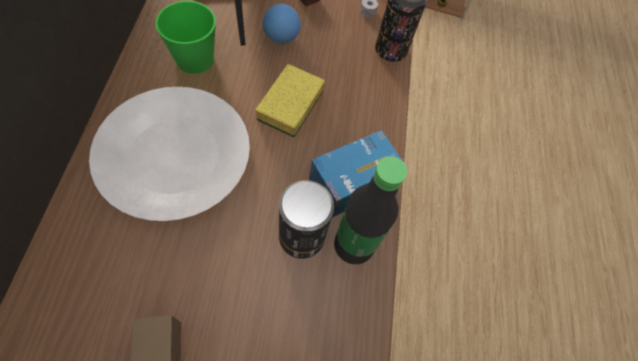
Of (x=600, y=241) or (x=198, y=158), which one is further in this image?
(x=600, y=241)

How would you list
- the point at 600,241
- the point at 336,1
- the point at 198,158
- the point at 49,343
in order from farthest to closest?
the point at 600,241 > the point at 336,1 > the point at 198,158 > the point at 49,343

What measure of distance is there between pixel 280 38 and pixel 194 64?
5.98 inches

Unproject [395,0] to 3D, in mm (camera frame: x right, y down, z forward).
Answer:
(120, -282, 681)

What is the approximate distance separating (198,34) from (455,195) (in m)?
1.219

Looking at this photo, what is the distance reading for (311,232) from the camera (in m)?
0.511

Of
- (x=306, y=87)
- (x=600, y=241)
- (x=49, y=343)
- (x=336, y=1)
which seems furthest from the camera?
(x=600, y=241)

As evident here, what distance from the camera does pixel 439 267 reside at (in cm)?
153.7

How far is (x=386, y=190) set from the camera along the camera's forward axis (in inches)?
17.00

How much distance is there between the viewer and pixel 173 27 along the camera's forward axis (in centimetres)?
71.8

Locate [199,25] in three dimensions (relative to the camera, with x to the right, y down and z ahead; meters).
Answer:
(-0.200, -0.261, 0.730)

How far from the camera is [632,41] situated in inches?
84.19

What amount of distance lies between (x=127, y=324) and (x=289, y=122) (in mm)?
360

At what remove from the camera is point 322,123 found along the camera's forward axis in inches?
28.26

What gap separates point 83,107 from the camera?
3.179 feet

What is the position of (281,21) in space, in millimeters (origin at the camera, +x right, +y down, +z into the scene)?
(-64, -268, 731)

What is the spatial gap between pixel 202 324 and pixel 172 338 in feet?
0.195

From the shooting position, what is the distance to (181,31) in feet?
2.410

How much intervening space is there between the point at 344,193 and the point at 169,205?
250mm

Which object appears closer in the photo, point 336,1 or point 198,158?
point 198,158

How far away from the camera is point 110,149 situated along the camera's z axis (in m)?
0.649

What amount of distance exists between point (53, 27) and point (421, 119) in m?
1.363

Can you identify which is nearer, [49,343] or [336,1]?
[49,343]
